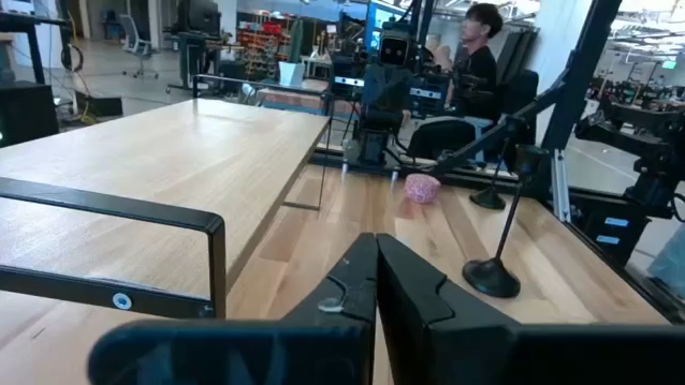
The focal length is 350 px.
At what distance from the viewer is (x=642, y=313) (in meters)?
0.41

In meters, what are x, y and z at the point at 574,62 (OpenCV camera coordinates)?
(0.443, -0.247, 0.655)

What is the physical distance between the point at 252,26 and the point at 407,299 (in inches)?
161.25

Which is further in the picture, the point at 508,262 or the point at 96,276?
the point at 508,262

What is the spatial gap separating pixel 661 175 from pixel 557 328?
3.150 feet

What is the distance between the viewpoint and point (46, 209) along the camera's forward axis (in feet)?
0.61

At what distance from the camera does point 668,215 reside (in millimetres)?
740

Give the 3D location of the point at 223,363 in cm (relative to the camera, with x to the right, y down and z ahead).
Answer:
(-1.2, 1.8, 3.6)

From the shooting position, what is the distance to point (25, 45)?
307.4 centimetres

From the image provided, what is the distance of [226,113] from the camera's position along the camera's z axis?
1.406ft

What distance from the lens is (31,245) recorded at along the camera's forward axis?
0.16m

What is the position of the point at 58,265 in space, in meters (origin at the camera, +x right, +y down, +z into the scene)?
(-0.122, 0.031, 0.148)

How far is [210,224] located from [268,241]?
1.116ft

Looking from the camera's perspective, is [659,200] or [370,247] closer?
[370,247]

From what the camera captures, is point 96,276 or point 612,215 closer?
point 96,276

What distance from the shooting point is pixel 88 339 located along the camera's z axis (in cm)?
28.6

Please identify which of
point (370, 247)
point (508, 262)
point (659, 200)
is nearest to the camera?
point (370, 247)

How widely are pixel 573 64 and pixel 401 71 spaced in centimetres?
37.2

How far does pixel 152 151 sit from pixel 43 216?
0.361ft

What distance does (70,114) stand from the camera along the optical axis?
326.4 centimetres

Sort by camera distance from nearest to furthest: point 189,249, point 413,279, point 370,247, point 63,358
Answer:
point 413,279 → point 370,247 → point 189,249 → point 63,358

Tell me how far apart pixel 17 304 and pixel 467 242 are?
0.53 metres

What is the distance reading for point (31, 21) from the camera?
2.93 m
